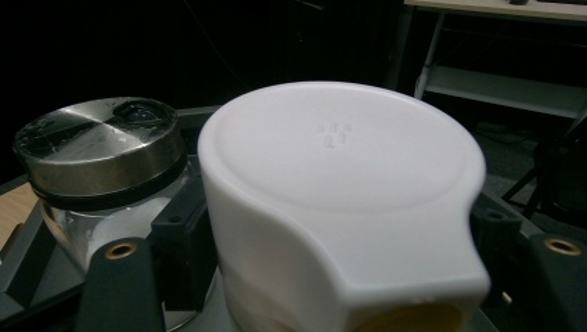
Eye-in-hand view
> Is the distance from the camera to point (136, 158) greater than the distance to point (414, 75)?
Options: No | Yes
No
> What distance separates point (584, 194) from the camera?
Options: 9.0 ft | 2.7 ft | 16.4 ft | 4.9 ft
2.7 ft
> For this image, determine the depth of point (504, 134).
Options: 7.1 ft | 4.4 ft | 11.5 ft
7.1 ft
> How far does the camera sit from point (146, 255)?
Options: 0.3 ft | 0.2 ft | 0.1 ft
0.2 ft
> How far from point (504, 134) is point (584, 194)?
Options: 3.2 ft | 1.9 ft | 5.1 ft | 1.2 ft
5.1 ft
